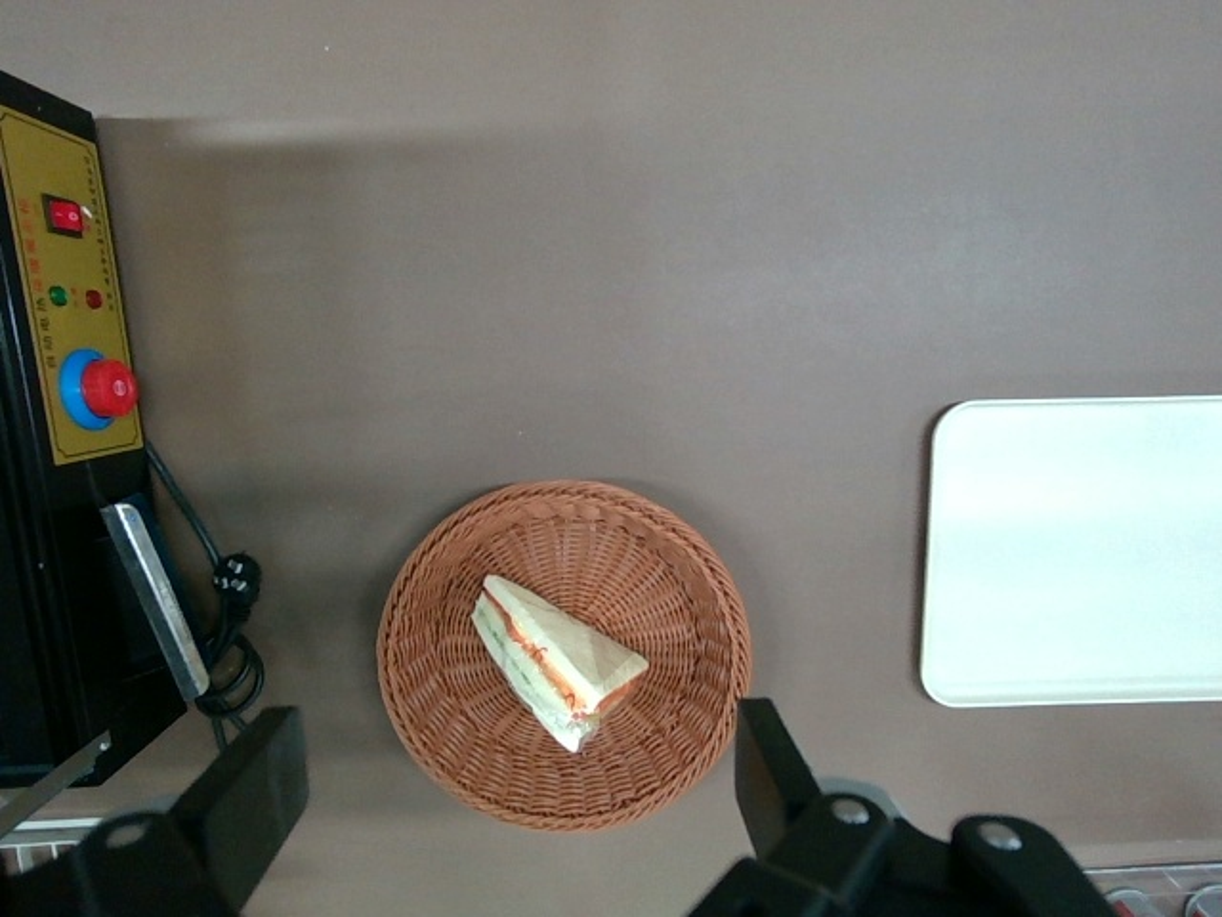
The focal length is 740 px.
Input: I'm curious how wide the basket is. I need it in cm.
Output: approx. 29.3 cm
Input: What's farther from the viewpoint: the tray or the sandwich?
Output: the tray
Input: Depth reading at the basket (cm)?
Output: approx. 60.9 cm
